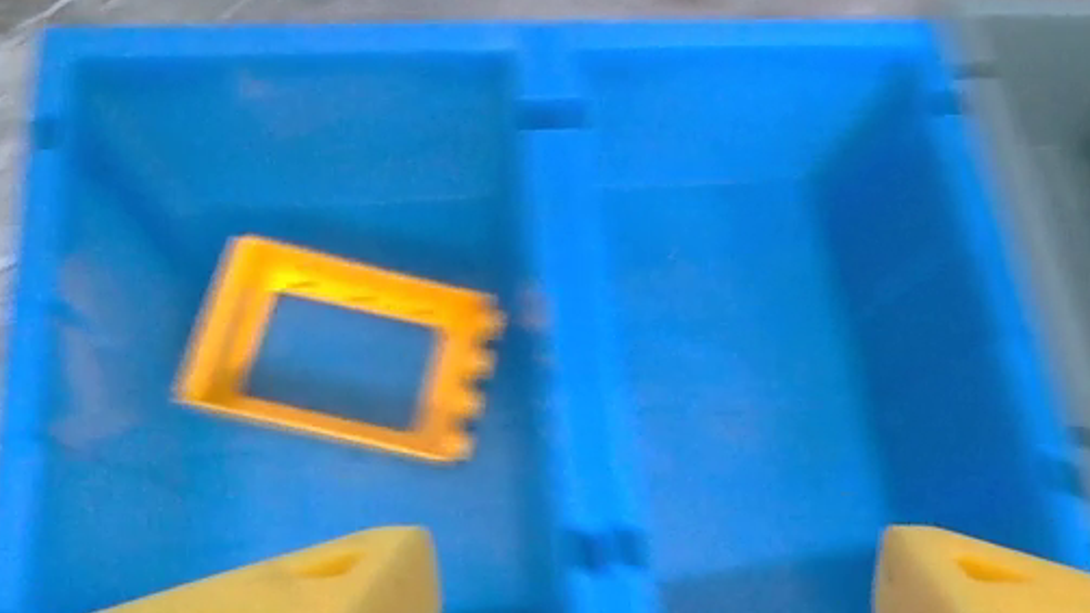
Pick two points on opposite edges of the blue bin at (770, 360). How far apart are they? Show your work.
Physical size ~ 30.4 cm
Edge pixels: (6, 400), (1048, 394)
Size in the image = sqrt((1048 - 6)**2 + (400 - 394)**2) = 1042 px
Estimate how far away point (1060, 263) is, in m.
0.430
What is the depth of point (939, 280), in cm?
32.1
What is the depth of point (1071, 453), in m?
0.269
